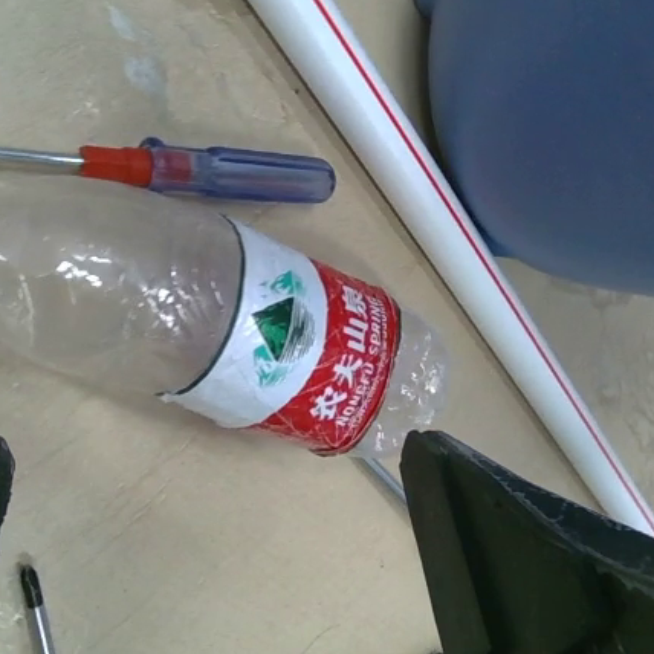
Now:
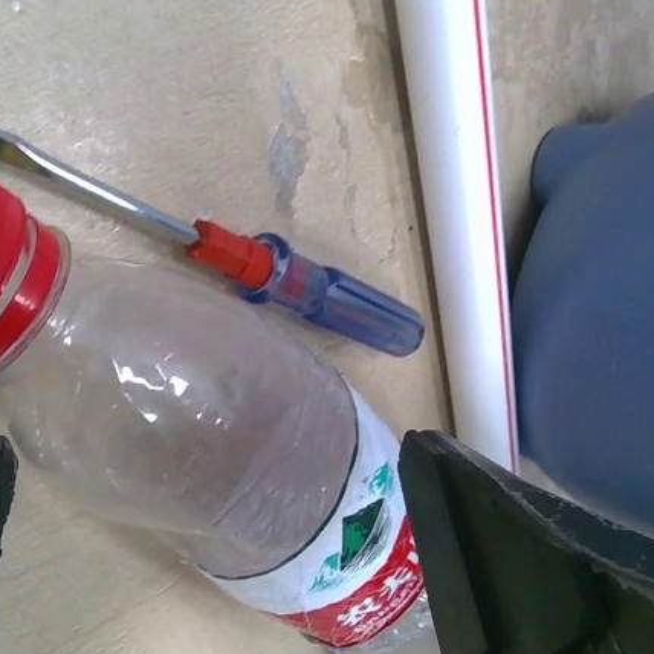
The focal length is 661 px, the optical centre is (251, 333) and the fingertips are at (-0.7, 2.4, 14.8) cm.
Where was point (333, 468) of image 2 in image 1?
[224, 275]
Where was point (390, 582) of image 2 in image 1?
[341, 370]
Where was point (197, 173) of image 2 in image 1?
[72, 113]
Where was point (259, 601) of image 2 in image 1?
[231, 412]
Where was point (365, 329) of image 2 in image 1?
[279, 188]
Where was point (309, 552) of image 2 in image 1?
[233, 348]
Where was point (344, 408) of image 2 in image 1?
[223, 235]
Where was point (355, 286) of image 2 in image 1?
[239, 155]
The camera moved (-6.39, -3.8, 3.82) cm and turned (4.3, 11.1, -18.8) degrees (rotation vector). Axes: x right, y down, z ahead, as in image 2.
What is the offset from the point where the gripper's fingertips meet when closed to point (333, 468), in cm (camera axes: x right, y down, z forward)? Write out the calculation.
Match in image 1: (224, 275)
Lens distortion: small
Corrected for the turn = (224, 275) rotated by (-4.3, -11.1, 18.8) degrees = (108, 296)
Disparity in x = 108 − 333 = -225 px
Pixels from centre = 108 − 251 = -143 px
Depth = (focal length × move right − pixels from centre × move ahead) ÷ disparity = (661 × (-6.39) − (-143) × 3.82) ÷ (-225) = (-4223.79 − (-546.26)) ÷ (-225) = -3677.53 ÷ (-225) = 16.3 cm
Right of the camera = (x − centre x) × depth ÷ focal length = (333 − 251) × 16.3 ÷ 661 = 2.0 cm
Down from the camera = (y − centre y) × depth ÷ focal length = (468 − 333) × 16.3 ÷ 661 = 3.3 cm
Offset = (right, down, depth) − fingertips = (2.0, 3.3, 16.3) − (-0.7, 2.4, 14.8) = (2.7, 0.9, 1.5) cm
Between the fingers? maybe
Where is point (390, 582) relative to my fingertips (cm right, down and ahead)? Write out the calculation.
Match in image 1: (341, 370)
Lens distortion: small
Corrected for the turn = (341, 370) rotated by (-4.3, -11.1, 18.8) degrees = (190, 425)
Disparity in x = 190 − 390 = -200 px
Pixels from centre = 190 − 251 = -61 px
Depth = (focal length × move right − pixels from centre × move ahead) ÷ disparity = (661 × (-6.39) − (-61) × 3.82) ÷ (-200) = (-4223.79 − (-233.02)) ÷ (-200) = -3990.77 ÷ (-200) = 20.0 cm
Right of the camera = (x − centre x) × depth ÷ focal length = (390 − 251) × 20.0 ÷ 661 = 4.2 cm
Down from the camera = (y − centre y) × depth ÷ focal length = (582 − 333) × 20.0 ÷ 661 = 7.5 cm
Offset = (right, down, depth) − fingertips = (4.2, 7.5, 20.0) − (-0.7, 2.4, 14.8) = (4.9, 5.1, 5.2) cm
Between the fingers? no
